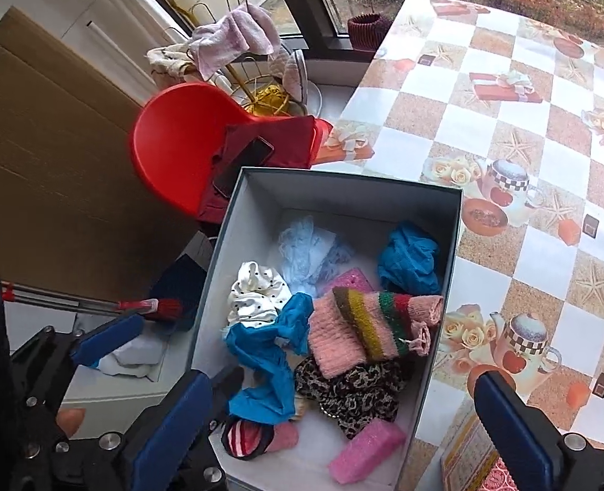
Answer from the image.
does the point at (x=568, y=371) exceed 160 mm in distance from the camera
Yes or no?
yes

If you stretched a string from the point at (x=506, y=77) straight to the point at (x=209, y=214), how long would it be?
approx. 644 mm

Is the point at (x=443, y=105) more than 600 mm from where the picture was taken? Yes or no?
no

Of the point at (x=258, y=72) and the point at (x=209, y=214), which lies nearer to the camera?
the point at (x=209, y=214)

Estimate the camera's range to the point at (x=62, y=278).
approx. 714 mm

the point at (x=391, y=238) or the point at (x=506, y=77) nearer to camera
the point at (x=391, y=238)

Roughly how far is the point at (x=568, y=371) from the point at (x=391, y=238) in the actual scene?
approx. 232 mm

